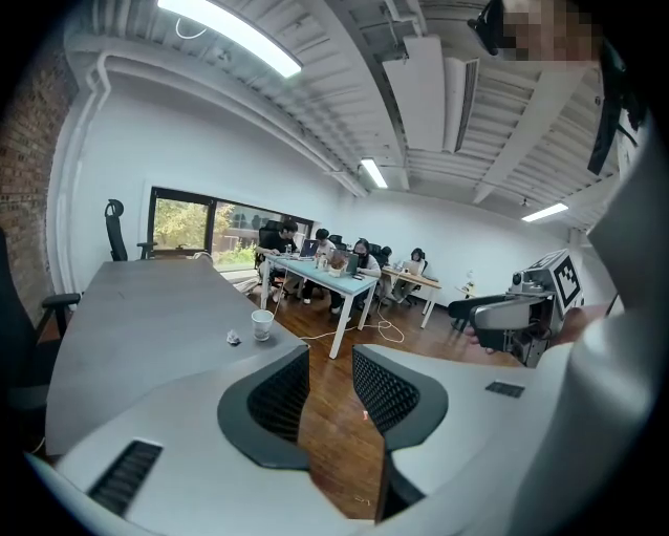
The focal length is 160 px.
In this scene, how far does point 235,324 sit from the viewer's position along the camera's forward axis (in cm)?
53.2

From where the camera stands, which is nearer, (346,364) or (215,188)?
(346,364)

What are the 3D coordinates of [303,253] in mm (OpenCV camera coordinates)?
(-389, -185, 1953)

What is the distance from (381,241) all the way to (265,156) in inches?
138.56

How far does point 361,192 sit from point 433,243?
2.449 meters

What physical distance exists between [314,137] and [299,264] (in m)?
2.681

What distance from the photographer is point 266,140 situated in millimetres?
2118

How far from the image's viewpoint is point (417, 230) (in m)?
3.970

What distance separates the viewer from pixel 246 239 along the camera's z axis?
2.738 meters

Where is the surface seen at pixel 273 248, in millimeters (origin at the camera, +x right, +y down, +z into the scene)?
(-879, -286, 2166)

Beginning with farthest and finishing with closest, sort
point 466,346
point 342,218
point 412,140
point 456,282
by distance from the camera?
point 342,218, point 456,282, point 466,346, point 412,140

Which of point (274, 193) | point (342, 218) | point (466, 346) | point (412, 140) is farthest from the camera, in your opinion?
point (342, 218)

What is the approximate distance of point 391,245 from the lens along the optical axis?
4.289 meters

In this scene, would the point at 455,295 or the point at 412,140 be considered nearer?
the point at 412,140

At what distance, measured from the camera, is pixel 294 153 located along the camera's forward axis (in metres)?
2.720

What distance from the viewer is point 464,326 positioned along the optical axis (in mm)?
2586

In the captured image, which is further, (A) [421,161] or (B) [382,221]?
(B) [382,221]

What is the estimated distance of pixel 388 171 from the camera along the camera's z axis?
3.651 m

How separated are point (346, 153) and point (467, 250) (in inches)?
151.91

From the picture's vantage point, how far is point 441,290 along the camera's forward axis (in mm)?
3701

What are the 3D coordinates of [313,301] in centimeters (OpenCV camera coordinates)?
(-36.0, 56.4, 259.6)

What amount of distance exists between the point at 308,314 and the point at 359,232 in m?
3.261

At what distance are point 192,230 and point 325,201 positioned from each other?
10.764 feet
